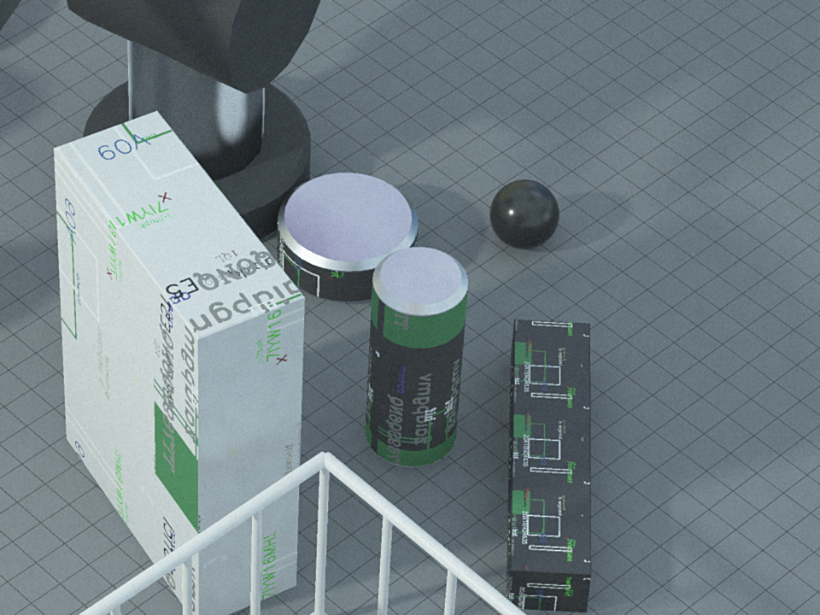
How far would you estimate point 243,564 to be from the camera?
1852 mm

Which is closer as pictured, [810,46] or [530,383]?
[530,383]

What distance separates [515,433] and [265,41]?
27.4cm

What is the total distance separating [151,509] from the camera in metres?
1.868

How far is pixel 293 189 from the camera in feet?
6.815

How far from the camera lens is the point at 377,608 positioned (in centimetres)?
181.2

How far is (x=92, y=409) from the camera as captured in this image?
1898 mm

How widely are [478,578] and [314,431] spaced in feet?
0.909

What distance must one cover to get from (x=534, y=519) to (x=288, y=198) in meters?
0.290

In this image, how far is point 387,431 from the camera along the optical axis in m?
1.937

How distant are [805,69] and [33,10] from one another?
506mm

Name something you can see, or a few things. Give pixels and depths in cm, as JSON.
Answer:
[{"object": "box", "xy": [178, 357], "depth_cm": 174.0}, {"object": "can", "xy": [415, 356], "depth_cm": 188.7}]

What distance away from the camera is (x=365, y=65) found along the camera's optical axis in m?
2.200

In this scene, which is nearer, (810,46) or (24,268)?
(24,268)

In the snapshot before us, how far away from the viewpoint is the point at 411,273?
187.9cm

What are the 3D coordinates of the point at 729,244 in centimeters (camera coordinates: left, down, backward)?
(-19.8, -3.9, -209.8)

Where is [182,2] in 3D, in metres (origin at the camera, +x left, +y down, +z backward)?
(0.130, -0.175, -1.947)

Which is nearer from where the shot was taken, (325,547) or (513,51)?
(325,547)
